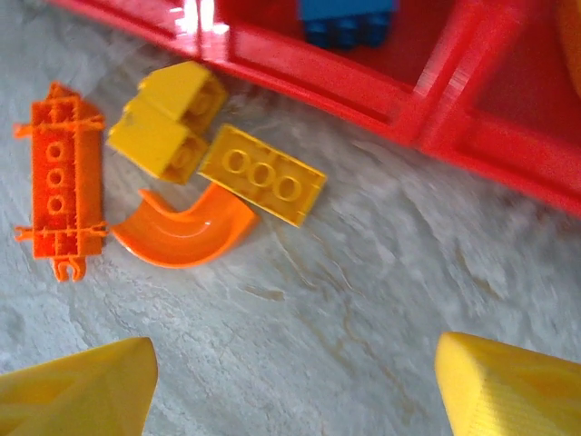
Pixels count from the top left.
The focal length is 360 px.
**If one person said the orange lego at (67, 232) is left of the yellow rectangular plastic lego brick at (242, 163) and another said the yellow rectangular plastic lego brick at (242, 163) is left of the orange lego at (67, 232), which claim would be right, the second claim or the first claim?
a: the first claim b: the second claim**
a

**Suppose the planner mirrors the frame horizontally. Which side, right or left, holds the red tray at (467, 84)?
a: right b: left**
b

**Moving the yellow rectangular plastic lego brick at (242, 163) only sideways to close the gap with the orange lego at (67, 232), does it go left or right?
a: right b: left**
b

